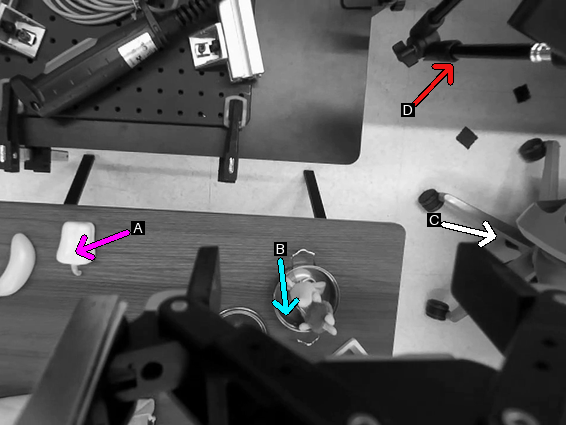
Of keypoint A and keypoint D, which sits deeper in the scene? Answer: keypoint D
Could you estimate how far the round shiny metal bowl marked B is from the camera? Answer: 66cm
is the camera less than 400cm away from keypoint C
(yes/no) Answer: yes
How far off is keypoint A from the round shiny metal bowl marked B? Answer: 31cm
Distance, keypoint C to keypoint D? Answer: 60cm
